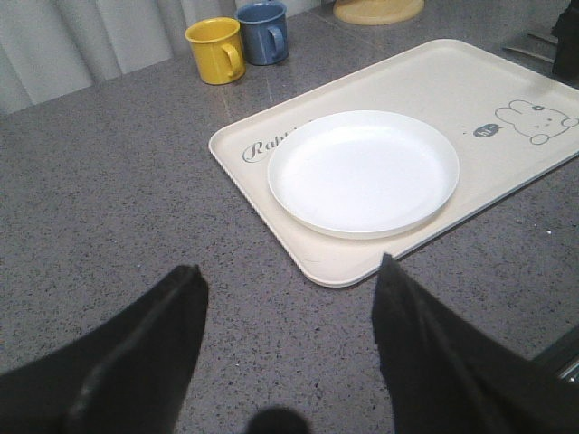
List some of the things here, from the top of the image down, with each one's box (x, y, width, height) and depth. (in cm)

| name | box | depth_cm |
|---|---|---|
| blue mug | [234, 0, 55, 65] | 60.8 |
| yellow mug | [185, 17, 60, 67] | 57.9 |
| beige tray | [209, 40, 370, 248] | 47.6 |
| white plate | [268, 110, 192, 129] | 44.4 |

